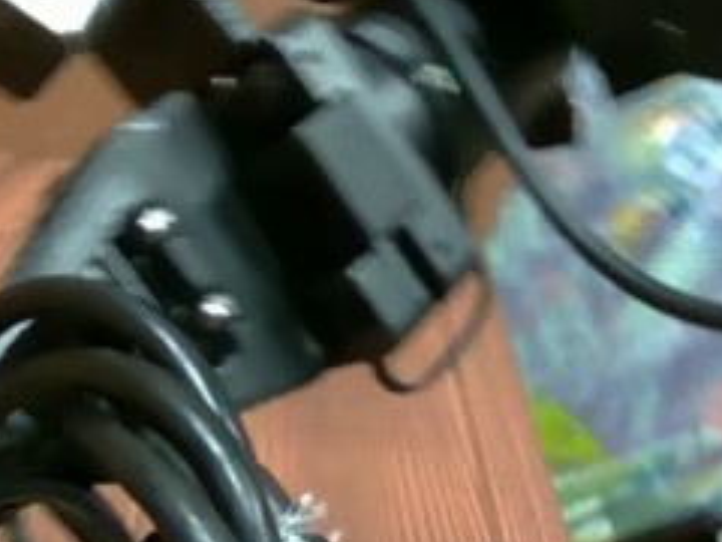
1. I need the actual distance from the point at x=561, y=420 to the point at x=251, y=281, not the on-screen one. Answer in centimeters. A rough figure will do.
92 centimeters
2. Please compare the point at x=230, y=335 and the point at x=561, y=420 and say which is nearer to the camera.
the point at x=230, y=335
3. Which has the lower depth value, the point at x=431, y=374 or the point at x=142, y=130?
the point at x=142, y=130
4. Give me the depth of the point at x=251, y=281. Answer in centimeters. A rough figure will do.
20 centimeters
